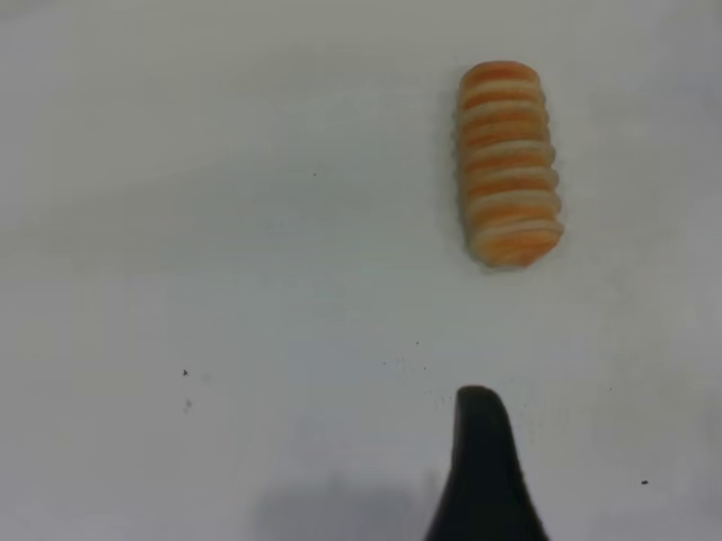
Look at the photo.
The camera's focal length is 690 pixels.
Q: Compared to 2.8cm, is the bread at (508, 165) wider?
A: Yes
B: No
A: A
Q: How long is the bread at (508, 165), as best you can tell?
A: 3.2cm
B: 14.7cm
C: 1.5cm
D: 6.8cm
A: B
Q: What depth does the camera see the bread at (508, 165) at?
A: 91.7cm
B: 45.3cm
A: B
